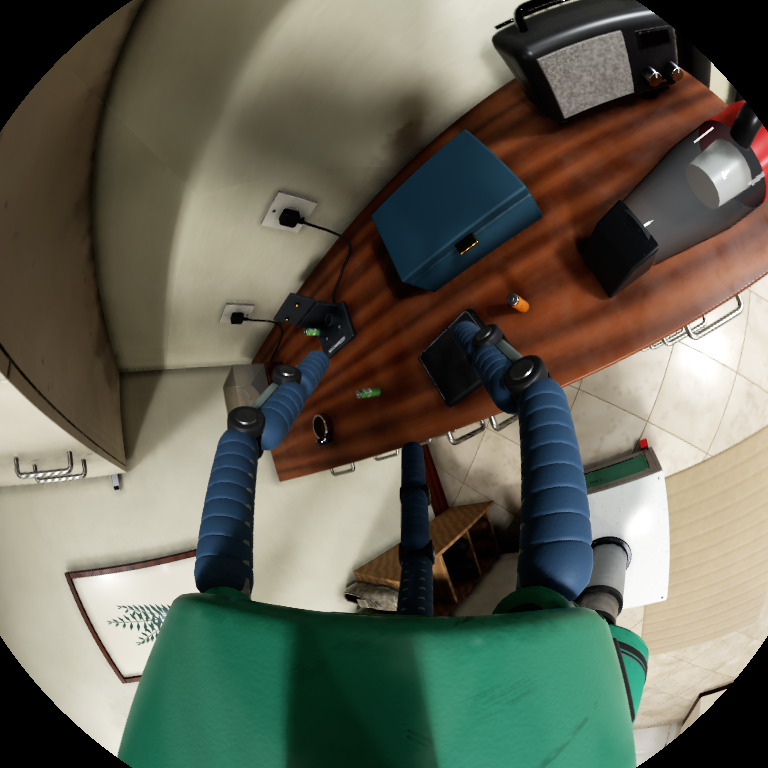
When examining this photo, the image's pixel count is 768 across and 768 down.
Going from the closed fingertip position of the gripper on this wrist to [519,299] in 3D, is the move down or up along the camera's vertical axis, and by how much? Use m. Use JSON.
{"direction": "up", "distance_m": 0.098}

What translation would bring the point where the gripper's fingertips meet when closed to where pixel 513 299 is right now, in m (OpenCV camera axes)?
(0.133, -0.098, 0.104)

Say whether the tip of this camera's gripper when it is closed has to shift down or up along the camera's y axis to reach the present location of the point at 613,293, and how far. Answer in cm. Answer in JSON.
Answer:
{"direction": "up", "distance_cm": 10.2}

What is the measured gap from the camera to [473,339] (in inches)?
4.75

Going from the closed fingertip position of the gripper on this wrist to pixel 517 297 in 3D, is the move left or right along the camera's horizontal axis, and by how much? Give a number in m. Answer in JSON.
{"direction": "right", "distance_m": 0.137}

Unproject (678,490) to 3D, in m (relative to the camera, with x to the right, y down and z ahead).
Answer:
(1.171, 0.423, 0.585)

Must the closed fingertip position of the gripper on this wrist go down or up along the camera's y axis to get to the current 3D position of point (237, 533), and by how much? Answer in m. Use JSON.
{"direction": "down", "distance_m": 0.033}

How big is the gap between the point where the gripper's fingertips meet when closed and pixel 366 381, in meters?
0.36

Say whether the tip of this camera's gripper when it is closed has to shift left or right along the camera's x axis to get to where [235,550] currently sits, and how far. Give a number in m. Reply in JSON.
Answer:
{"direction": "left", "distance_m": 0.045}

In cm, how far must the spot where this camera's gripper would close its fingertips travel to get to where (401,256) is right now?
24.6

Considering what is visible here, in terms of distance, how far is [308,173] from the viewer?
371mm

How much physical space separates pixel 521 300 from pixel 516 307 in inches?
0.40

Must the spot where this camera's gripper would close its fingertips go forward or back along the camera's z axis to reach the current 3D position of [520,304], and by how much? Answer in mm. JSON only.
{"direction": "forward", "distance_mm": 110}

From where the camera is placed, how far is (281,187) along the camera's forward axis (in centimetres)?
37.9

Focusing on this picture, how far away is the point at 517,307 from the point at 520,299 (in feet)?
0.04

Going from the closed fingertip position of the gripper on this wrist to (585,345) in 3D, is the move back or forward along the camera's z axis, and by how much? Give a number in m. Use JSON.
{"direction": "forward", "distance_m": 0.091}

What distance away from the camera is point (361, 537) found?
3.366ft

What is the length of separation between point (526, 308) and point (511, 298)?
1.60 inches

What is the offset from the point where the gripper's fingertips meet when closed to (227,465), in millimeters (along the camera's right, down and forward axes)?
(-57, 20, -93)

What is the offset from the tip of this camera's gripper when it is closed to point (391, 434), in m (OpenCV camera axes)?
(0.005, 0.085, 0.320)
